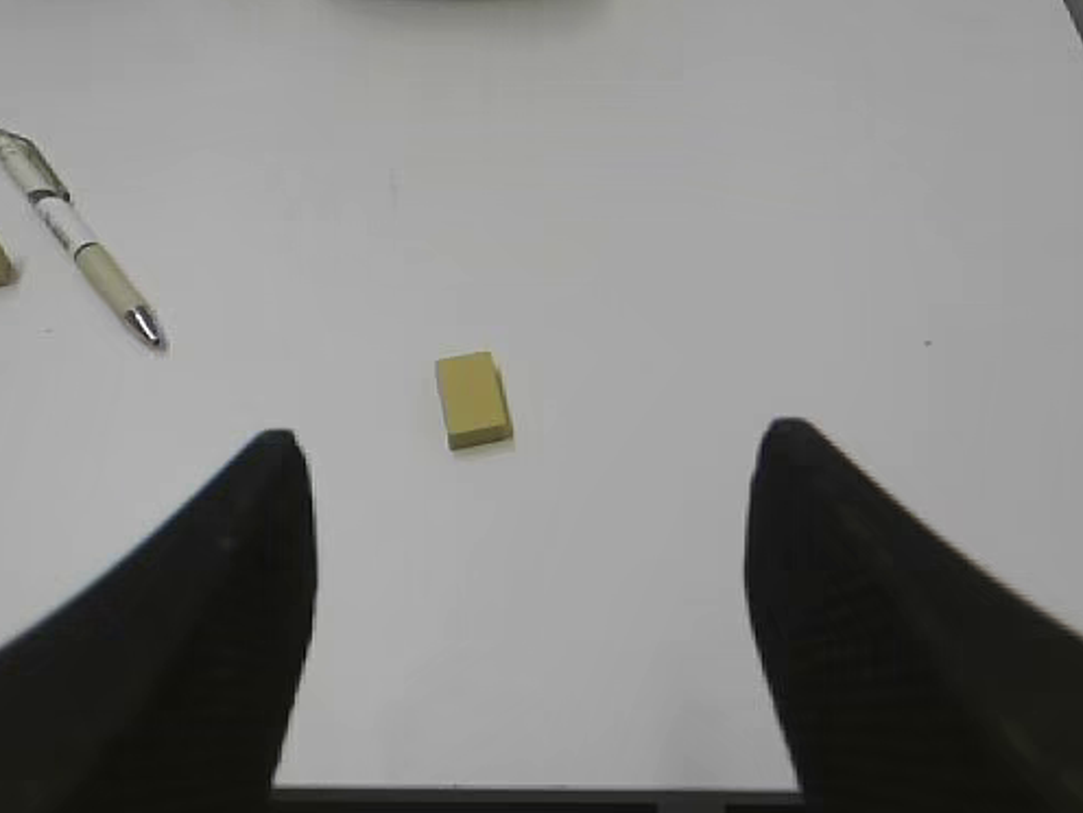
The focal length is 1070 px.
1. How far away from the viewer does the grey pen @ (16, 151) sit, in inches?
~17.6in
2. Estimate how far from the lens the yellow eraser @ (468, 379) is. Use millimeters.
~380mm
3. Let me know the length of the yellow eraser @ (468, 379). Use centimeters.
~3.3cm
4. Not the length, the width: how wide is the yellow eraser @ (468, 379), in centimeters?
~2.1cm
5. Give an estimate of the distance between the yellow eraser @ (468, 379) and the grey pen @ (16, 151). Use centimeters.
~22.2cm
